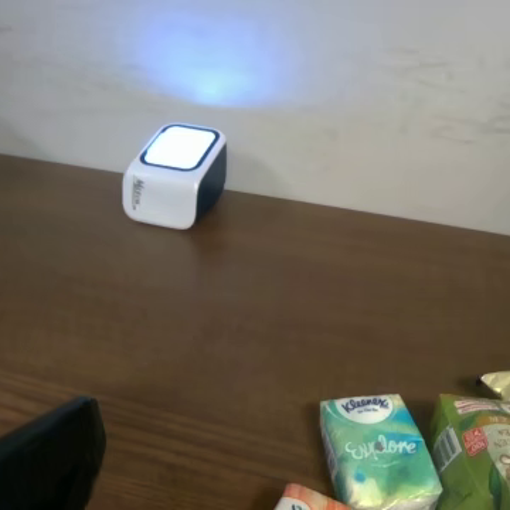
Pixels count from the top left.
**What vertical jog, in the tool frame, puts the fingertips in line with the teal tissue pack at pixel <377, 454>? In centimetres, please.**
14.1 cm down

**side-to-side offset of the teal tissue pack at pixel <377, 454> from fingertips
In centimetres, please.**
2.9 cm right

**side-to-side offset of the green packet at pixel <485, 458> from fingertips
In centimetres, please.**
8.4 cm right

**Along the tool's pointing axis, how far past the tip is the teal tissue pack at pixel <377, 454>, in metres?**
approx. 0.118 m

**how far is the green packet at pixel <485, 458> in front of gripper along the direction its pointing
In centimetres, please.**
approx. 10.3 cm

